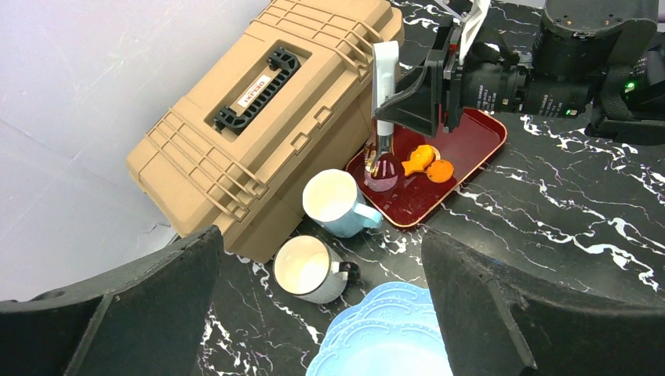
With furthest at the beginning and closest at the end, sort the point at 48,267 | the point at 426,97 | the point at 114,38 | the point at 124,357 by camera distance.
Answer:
1. the point at 48,267
2. the point at 114,38
3. the point at 426,97
4. the point at 124,357

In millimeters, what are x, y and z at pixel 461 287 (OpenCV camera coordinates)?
(43, 30, 106)

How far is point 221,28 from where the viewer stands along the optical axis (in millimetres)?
597

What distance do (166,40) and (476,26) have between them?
478 mm

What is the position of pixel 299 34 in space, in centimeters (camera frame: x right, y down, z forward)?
(-3.9, -23.1, 49.6)

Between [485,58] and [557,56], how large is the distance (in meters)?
0.07

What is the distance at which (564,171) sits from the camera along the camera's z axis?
0.50 meters

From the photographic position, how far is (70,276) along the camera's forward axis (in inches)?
24.08

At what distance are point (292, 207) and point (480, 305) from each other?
475 millimetres

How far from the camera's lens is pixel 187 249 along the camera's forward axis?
11.3 cm

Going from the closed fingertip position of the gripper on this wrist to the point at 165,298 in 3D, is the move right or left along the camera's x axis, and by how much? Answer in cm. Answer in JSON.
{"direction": "left", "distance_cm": 4.4}

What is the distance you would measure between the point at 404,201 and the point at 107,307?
519 millimetres

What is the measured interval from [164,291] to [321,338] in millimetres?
466

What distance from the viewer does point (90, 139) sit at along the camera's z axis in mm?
538

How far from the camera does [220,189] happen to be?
42.7 cm

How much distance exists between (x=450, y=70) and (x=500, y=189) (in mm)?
284

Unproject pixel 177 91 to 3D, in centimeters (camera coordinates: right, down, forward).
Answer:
(-26.3, -17.7, 59.7)

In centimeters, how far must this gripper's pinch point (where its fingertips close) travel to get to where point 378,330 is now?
18.1

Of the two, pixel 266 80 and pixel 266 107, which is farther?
pixel 266 80

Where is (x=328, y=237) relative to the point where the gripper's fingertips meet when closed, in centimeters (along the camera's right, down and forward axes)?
(0.7, 6.2, 43.4)

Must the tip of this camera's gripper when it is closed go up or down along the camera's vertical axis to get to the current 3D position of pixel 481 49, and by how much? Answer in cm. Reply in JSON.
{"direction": "up", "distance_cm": 15.2}

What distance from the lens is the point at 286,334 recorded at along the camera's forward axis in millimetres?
538

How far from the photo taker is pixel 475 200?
52.6 cm

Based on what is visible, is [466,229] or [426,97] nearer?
[426,97]

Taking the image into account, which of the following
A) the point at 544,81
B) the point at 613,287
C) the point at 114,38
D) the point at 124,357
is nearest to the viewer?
the point at 124,357

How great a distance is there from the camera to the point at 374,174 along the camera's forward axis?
52.4 cm

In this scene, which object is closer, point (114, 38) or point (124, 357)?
point (124, 357)
